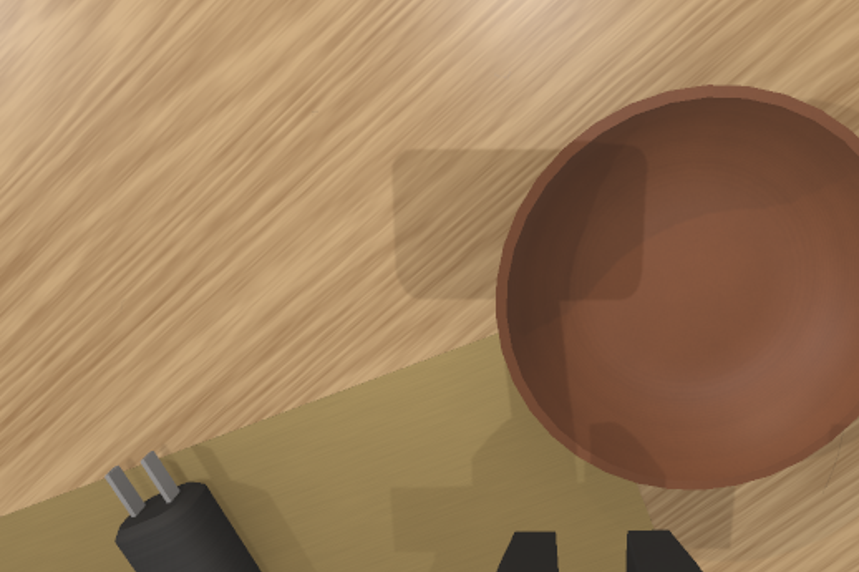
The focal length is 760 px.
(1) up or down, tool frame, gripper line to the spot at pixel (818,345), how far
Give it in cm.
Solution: up by 0.5 cm
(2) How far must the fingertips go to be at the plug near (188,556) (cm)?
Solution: 15.2 cm
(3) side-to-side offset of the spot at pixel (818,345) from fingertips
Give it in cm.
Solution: right by 7.6 cm
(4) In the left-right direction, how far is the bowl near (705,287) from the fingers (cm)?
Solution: right by 4.2 cm
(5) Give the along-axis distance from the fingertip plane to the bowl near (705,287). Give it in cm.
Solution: 10.6 cm
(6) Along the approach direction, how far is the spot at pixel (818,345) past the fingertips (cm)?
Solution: 10.0 cm
